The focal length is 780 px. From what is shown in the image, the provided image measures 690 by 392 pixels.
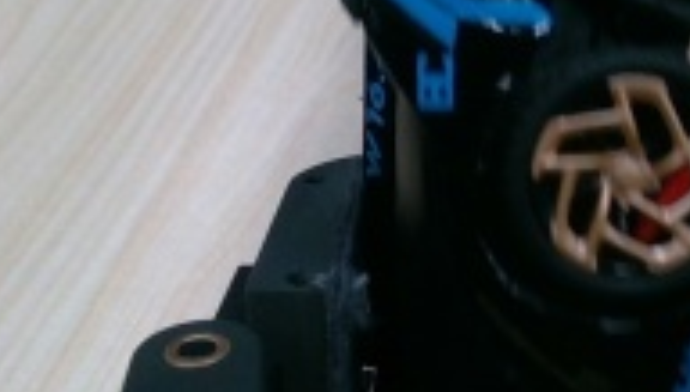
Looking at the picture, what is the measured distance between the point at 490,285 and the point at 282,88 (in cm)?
17.3

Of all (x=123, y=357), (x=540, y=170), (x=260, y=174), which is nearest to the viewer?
(x=540, y=170)

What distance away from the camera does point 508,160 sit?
0.215ft

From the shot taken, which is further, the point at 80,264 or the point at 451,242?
the point at 80,264

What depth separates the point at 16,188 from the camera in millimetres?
231

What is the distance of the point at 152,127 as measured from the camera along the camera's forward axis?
0.24 metres

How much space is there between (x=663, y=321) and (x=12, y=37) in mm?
248

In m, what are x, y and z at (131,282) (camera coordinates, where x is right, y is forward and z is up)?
(-0.054, 0.209, -0.022)

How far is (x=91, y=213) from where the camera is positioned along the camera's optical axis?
22.2 cm

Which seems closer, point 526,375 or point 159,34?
point 526,375

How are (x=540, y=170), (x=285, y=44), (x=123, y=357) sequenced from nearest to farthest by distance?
(x=540, y=170)
(x=123, y=357)
(x=285, y=44)

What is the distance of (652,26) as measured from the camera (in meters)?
0.07

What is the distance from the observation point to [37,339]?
0.20 m

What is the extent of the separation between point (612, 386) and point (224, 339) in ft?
0.12

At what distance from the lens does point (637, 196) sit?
67mm

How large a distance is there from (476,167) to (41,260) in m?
0.17

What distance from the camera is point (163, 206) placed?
0.22 metres

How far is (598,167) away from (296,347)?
33 millimetres

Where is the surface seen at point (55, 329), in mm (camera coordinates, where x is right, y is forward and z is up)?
(-72, 205, -33)

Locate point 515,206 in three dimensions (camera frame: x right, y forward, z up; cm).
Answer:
(1.5, 6.6, -0.1)

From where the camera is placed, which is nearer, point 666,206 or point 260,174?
point 666,206

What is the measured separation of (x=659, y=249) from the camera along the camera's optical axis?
6.7cm
